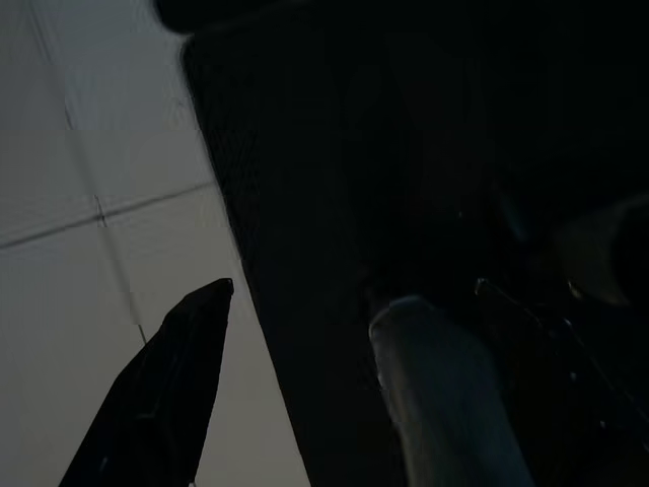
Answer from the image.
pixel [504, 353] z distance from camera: 8.7cm
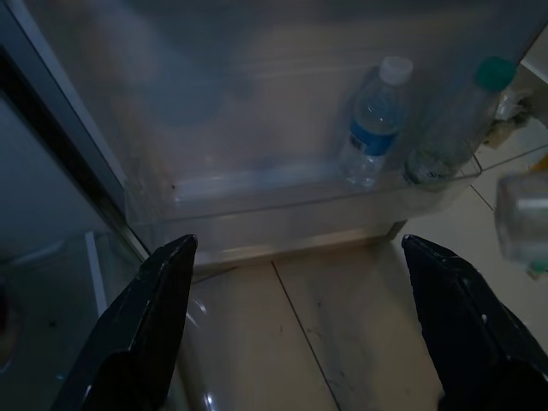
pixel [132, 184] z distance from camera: 37.5cm
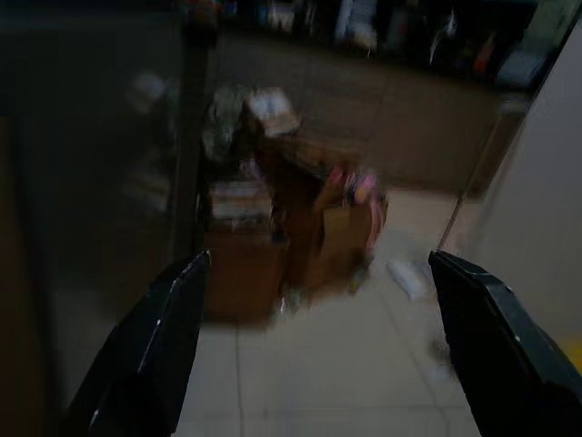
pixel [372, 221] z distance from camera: 109.6cm
